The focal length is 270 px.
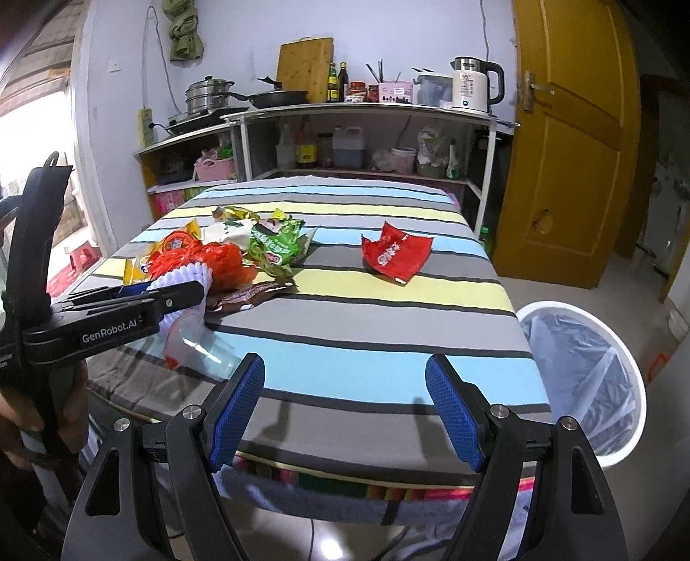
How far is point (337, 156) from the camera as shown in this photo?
3.986 ft

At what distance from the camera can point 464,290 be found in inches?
9.87

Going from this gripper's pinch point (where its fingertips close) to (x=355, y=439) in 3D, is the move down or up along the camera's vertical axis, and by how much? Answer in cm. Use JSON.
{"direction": "down", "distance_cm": 5.1}

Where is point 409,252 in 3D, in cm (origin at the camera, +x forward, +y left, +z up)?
(29.7, -7.7, 4.3)

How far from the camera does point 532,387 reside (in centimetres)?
15.5

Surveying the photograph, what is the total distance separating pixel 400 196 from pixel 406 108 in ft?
1.902

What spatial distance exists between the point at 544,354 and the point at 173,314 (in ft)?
1.517

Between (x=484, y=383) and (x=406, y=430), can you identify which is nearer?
(x=406, y=430)

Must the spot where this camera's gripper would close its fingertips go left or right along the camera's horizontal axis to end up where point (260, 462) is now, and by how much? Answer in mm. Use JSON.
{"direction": "left", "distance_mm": 47}

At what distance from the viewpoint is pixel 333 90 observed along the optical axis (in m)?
1.081

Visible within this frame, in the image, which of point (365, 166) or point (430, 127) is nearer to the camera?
point (430, 127)

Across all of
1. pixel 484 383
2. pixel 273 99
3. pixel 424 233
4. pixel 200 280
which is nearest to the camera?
pixel 484 383

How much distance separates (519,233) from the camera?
1020 mm

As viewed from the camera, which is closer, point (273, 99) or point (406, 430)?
point (406, 430)

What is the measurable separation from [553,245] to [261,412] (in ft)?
4.663

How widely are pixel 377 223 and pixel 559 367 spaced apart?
37.6 cm

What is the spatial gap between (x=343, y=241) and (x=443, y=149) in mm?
1078

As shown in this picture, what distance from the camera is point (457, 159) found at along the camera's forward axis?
1099 mm

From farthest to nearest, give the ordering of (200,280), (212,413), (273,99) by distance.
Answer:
(273,99)
(200,280)
(212,413)

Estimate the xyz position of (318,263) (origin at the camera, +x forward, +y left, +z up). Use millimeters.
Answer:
(294, 28, 29)

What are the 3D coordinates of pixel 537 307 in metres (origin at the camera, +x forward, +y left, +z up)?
(0.287, -0.262, -0.023)

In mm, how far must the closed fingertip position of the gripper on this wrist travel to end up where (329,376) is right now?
53

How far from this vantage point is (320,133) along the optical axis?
3.958 ft

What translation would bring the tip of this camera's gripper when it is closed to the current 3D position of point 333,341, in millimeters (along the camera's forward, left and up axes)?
(72, 8, -3)

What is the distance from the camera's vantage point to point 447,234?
0.355 metres

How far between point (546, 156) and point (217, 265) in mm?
1258

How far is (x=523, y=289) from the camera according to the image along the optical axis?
109.1 cm
